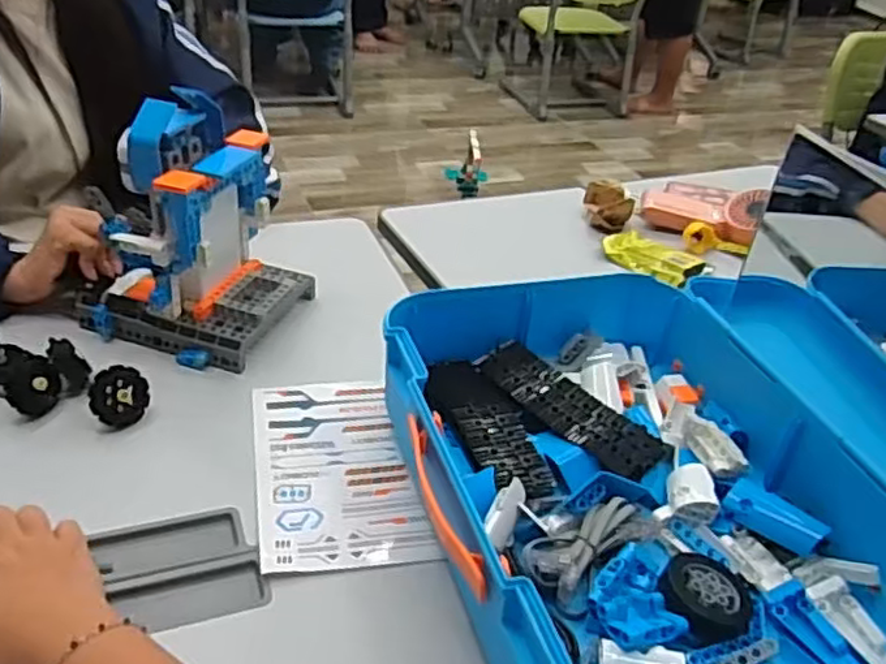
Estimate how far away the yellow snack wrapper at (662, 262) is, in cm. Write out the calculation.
Edge pixels: (604, 236), (702, 274)
Actual size ≈ 12.4 cm
Size in pixels = √((702 - 604)² + (274 - 236)²) = 105 px
Focal length ≈ 800 px
Depth = focal length · actual size / size in pixels = 800 · 12.4 / 105 = 94.5 cm
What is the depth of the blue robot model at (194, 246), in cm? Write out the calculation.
Edge pixels: (205, 94), (137, 344)
Actual size ≈ 23.6 cm
Size in pixels = √((205 - 137)² + (344 - 94)²) = 259 px
Depth = focal length · actual size / size in pixels = 800 · 23.6 / 259 = 72.9 cm
